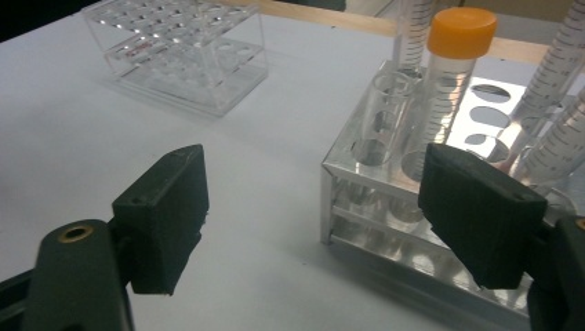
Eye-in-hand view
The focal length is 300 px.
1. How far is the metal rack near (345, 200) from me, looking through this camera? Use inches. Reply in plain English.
About 6.2 inches.
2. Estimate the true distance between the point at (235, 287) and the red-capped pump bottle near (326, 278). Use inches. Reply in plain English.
I can't answer that: there isn't a red-capped pump bottle in the photo.
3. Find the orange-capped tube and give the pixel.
(450, 90)
